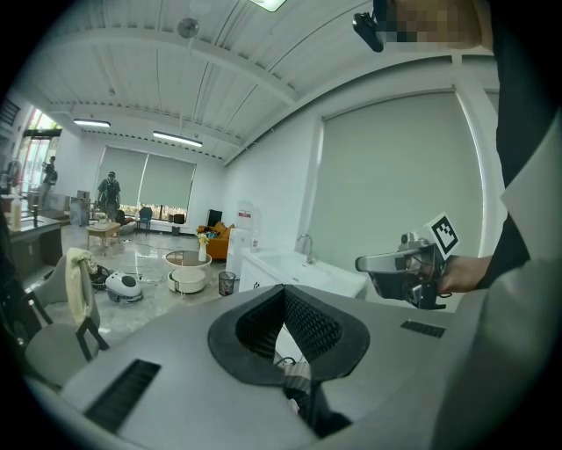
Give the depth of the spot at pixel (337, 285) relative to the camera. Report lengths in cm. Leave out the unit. 84.5
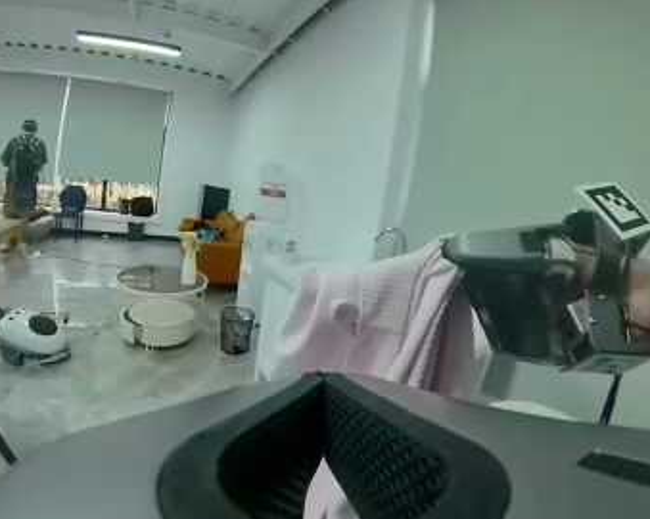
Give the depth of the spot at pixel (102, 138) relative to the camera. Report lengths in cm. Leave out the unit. 391.1
